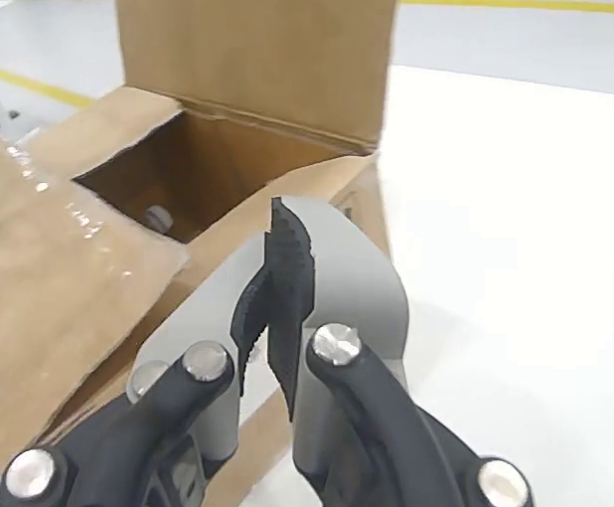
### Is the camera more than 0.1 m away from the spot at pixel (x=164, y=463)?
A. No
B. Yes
A

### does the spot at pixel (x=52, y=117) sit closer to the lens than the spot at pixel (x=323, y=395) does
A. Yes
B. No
B

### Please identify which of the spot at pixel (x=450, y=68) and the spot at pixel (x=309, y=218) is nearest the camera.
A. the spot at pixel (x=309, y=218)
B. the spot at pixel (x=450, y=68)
A

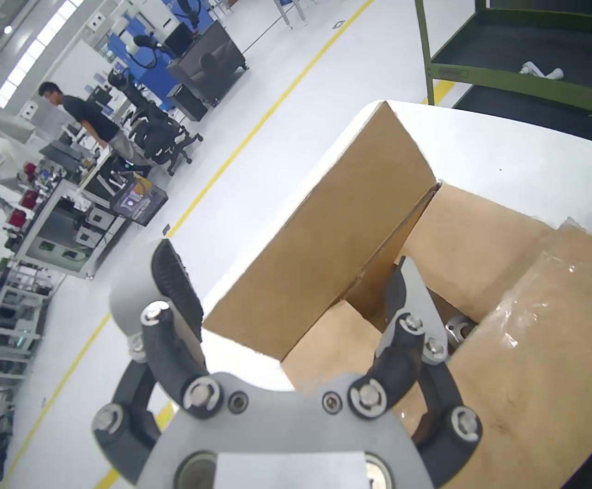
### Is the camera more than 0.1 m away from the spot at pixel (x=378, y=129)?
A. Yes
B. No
A

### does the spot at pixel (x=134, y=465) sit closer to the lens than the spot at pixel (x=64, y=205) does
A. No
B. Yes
B

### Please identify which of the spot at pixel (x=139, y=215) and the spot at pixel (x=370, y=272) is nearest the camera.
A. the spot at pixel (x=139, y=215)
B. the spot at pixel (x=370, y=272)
B

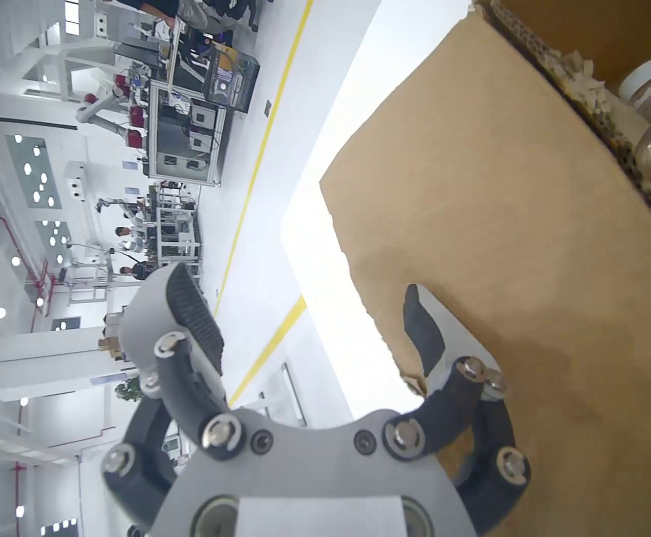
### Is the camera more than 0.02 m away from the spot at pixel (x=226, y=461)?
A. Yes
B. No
A

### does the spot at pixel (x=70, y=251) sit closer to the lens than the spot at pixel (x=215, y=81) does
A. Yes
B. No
B

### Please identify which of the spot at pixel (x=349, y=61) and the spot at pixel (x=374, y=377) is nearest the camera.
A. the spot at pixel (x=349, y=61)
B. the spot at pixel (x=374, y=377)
B

